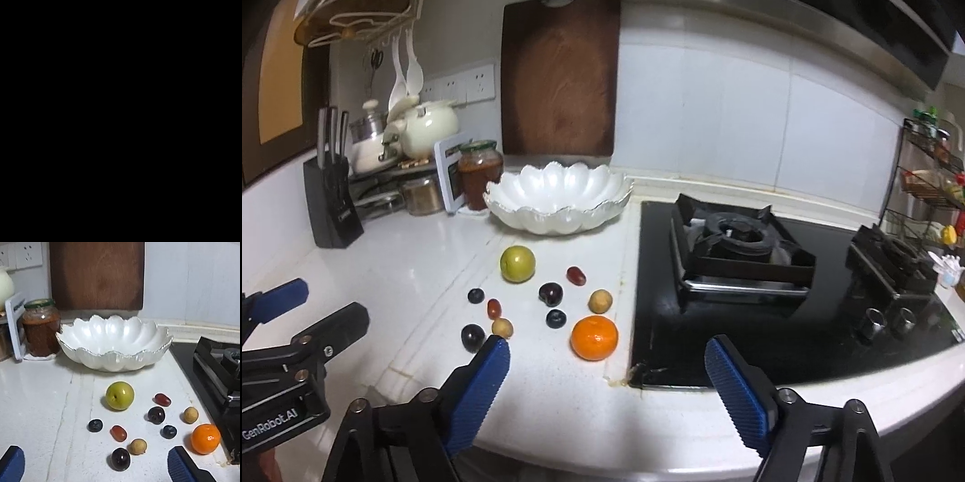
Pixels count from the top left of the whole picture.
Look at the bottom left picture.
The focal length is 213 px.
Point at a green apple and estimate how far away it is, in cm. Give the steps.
Location: (120, 396)
Endpoints: (105, 396), (134, 396)
Size in pixels = 134 - 105 = 29 px
Actual size: about 4.8 cm
Distance from the camera = focal length * actual size / size in pixels = 213 * 4.8 / 29 = 35.3 cm
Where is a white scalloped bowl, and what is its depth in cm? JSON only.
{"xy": [114, 345], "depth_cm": 59.0}
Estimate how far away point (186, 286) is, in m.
0.563
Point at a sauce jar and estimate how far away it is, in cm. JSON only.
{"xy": [41, 327], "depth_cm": 50.1}
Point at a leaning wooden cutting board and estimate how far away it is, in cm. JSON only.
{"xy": [97, 250], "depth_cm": 49.5}
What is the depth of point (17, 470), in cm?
9.9
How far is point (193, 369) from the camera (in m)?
0.471
